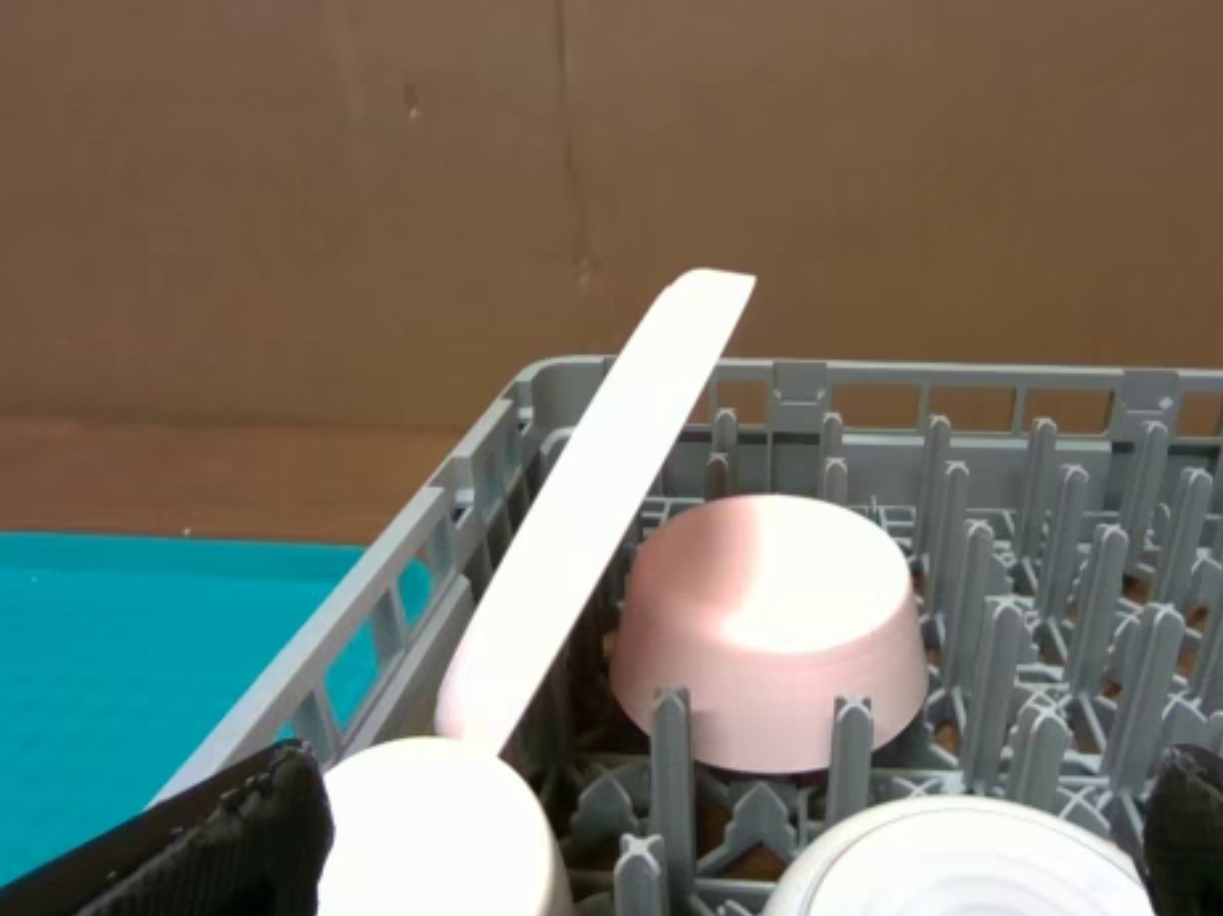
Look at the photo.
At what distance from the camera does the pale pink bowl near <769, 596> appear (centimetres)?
27.7 centimetres
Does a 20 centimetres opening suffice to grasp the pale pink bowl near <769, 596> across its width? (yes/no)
Yes
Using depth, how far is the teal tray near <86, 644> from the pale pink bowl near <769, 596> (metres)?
0.349 metres
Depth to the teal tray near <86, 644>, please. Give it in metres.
0.407 metres
